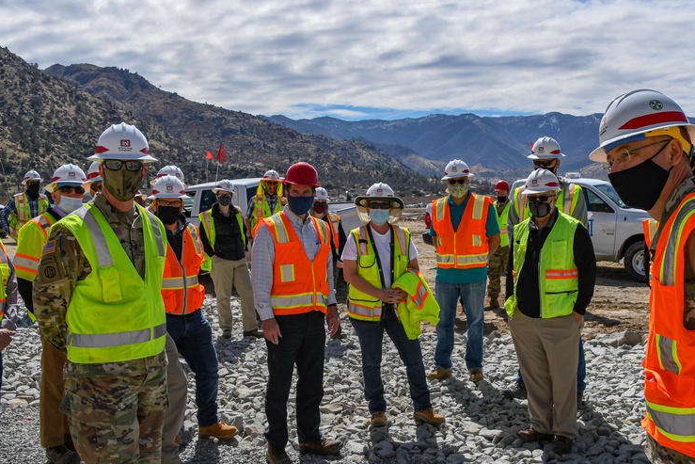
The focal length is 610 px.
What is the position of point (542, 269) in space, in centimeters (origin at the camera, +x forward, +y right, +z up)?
(472, 153, -30)

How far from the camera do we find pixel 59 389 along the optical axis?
4760mm

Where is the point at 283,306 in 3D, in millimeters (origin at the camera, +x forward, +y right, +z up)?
(4505, -463, -543)

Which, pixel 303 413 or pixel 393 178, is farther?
pixel 393 178

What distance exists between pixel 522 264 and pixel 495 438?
1.49 meters

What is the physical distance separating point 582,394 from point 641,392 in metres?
0.72

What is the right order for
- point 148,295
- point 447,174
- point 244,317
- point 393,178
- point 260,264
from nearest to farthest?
point 148,295 → point 260,264 → point 447,174 → point 244,317 → point 393,178

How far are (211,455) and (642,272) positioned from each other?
9.49 m

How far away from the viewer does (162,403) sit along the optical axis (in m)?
3.36

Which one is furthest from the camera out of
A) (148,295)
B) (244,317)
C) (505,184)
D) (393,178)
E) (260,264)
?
(393,178)

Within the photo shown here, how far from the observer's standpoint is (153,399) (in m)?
3.29

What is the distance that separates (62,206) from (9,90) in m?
56.6

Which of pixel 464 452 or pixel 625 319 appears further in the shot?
pixel 625 319

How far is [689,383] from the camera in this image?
200cm

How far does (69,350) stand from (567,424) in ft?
11.8

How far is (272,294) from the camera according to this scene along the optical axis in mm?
4534

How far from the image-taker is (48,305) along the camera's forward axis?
3.09 m

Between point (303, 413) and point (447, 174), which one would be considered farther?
point (447, 174)

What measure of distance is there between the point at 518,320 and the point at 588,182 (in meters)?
8.32

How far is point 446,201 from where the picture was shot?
22.3 ft

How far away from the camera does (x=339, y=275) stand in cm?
1129

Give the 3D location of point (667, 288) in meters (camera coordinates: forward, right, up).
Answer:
(2.04, 1.10, -0.19)

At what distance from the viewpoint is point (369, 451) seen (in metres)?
4.90
